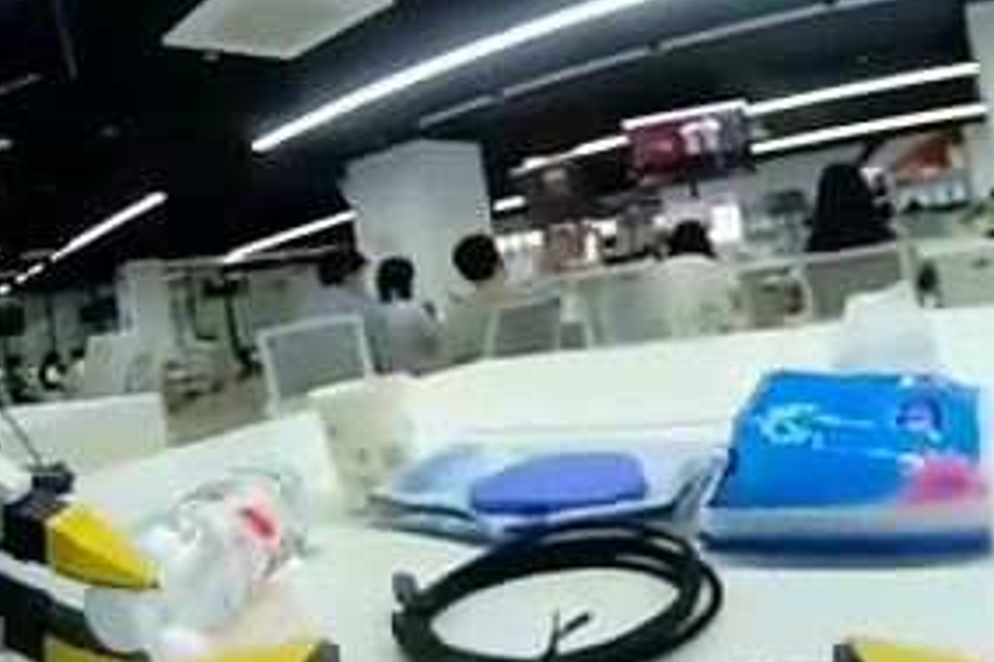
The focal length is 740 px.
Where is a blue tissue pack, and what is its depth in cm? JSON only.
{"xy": [848, 464], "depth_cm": 29.7}
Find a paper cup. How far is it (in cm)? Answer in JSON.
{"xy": [369, 411], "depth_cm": 49.8}
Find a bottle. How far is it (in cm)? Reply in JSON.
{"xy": [218, 544], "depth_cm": 31.2}
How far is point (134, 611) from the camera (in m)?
0.239
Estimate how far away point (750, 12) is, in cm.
459.9
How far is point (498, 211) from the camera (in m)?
5.258
